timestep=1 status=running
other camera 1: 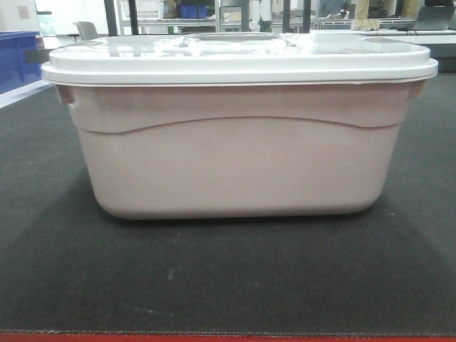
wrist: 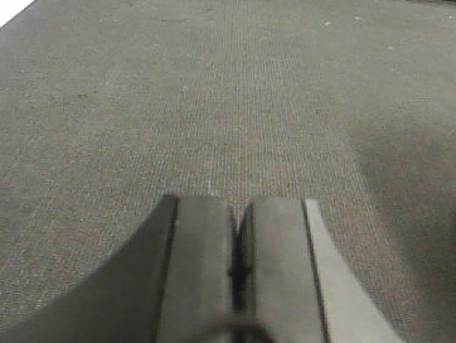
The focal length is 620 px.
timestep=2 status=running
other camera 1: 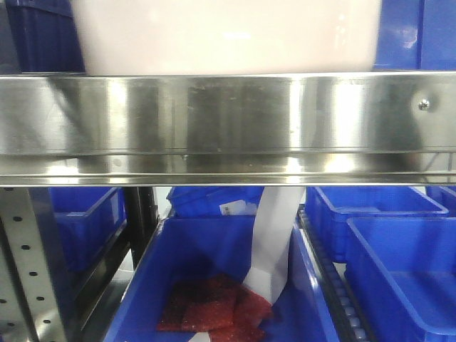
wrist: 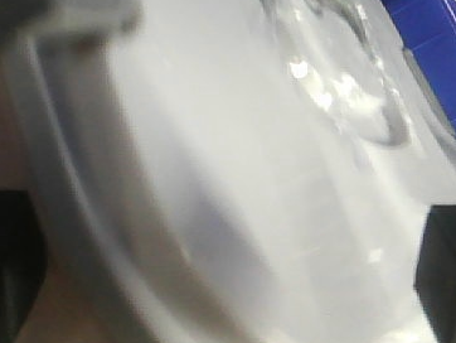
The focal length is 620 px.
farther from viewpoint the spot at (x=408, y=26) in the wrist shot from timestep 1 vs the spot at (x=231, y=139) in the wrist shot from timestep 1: The spot at (x=408, y=26) in the wrist shot from timestep 1
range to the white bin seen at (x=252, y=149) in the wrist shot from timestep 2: 0.145 meters
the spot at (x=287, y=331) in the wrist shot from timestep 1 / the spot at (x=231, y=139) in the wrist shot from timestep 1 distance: 0.395 meters
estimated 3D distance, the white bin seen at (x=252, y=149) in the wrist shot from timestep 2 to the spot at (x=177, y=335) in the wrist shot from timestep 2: 0.053 meters
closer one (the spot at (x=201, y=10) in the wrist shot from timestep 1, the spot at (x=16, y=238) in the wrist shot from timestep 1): The spot at (x=16, y=238) in the wrist shot from timestep 1
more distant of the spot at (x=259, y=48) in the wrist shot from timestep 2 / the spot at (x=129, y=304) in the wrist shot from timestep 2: The spot at (x=259, y=48) in the wrist shot from timestep 2
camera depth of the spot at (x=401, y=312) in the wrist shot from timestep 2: 0.169 meters
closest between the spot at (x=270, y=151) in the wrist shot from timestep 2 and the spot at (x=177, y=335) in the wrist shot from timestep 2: The spot at (x=177, y=335) in the wrist shot from timestep 2
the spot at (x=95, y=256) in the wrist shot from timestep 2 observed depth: 0.102 meters
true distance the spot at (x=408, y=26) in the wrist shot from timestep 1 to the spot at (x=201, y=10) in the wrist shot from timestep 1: 0.275 meters
